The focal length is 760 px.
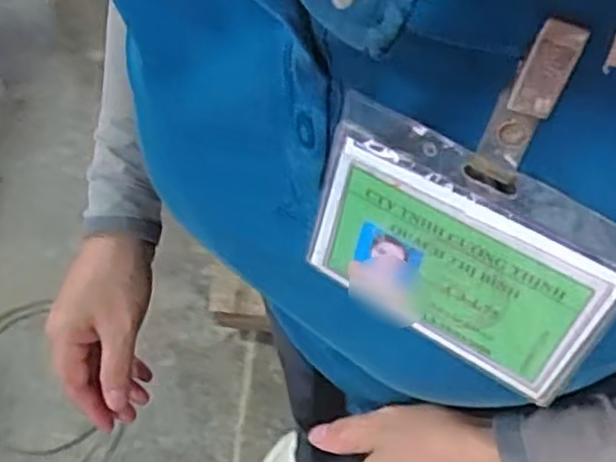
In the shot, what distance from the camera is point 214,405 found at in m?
1.35

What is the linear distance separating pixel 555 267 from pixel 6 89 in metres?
1.67

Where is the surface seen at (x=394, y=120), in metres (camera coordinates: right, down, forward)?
(0.026, -0.033, 0.225)

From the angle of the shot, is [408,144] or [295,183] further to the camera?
[295,183]

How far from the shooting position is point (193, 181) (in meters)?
0.33

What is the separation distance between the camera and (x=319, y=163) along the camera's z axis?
27.2 cm

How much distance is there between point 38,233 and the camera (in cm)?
156.2

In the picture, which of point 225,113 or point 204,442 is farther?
point 204,442

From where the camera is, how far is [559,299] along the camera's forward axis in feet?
0.75

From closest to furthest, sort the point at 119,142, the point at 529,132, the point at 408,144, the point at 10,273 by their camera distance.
the point at 529,132 → the point at 408,144 → the point at 119,142 → the point at 10,273

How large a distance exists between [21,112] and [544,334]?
1631 millimetres

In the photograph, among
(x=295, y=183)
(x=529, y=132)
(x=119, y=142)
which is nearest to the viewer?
(x=529, y=132)

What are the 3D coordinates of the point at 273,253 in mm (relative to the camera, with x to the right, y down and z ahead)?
(-14, 9, 312)

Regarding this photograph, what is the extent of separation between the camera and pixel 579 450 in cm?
33.6

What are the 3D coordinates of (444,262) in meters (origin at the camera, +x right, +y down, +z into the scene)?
(0.044, 0.010, 0.246)

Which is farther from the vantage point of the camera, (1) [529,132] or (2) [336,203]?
(2) [336,203]

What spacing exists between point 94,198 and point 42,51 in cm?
149.0

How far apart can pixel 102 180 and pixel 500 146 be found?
0.32m

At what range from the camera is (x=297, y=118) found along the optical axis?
10.65 inches

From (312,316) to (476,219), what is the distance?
0.11m

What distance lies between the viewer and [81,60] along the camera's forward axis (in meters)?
1.66

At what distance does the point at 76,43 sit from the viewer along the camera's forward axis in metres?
1.67

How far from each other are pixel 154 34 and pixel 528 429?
24.0 cm
